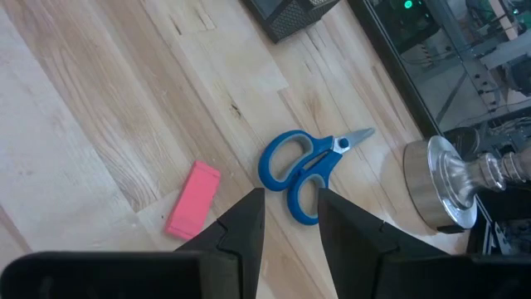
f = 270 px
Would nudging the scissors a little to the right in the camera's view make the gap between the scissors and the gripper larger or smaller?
larger
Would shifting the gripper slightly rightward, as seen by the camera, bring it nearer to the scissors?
yes
